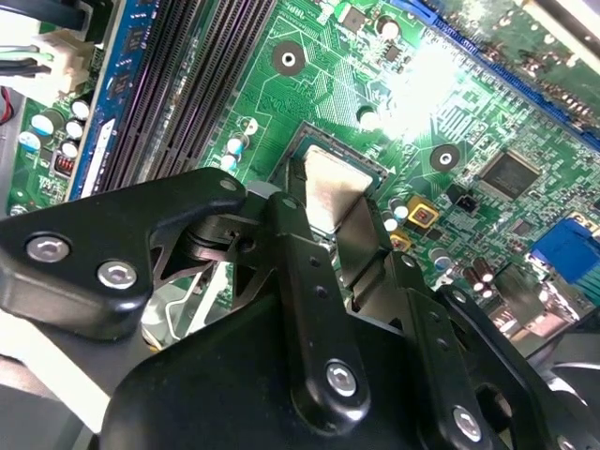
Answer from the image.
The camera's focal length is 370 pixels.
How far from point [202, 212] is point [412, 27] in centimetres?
9.8 centimeters
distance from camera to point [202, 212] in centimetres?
9.6 centimeters
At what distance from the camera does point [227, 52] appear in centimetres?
13.2 centimeters
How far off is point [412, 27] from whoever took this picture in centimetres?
12.9 centimeters
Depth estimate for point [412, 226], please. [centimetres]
17.2 centimeters
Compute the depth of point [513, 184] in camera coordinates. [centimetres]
16.1 centimeters
